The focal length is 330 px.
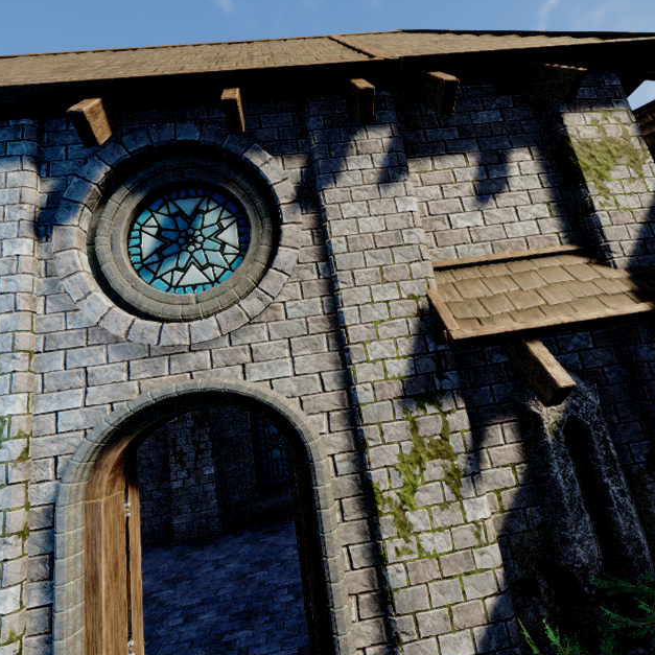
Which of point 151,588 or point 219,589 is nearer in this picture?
point 219,589

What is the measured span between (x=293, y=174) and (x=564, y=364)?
349 cm

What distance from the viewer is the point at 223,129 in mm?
3707

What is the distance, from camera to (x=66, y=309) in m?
3.21

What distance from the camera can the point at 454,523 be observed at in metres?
2.84

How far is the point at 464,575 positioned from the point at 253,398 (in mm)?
2305

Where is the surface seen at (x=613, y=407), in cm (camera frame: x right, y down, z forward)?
(289, 81, 336)

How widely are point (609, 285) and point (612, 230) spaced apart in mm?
740

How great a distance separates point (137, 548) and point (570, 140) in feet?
20.8

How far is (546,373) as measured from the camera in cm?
273

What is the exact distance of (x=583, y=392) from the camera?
10.6 ft

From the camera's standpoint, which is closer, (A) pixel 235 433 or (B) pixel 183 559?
(B) pixel 183 559

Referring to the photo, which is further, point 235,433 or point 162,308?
point 235,433

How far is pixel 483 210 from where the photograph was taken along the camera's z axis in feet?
12.5

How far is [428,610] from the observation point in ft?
8.82

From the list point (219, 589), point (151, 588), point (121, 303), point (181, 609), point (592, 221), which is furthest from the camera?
point (151, 588)

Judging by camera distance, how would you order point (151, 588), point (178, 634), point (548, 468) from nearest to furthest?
point (548, 468) < point (178, 634) < point (151, 588)

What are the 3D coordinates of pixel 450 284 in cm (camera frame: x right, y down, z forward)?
(127, -44, 345)

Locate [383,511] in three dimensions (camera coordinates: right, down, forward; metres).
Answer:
(0.48, 1.57, 2.84)

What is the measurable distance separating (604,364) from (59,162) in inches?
240

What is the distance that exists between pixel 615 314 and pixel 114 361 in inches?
179

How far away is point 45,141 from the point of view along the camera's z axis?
361 cm

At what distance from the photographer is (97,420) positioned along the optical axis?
2.99 m
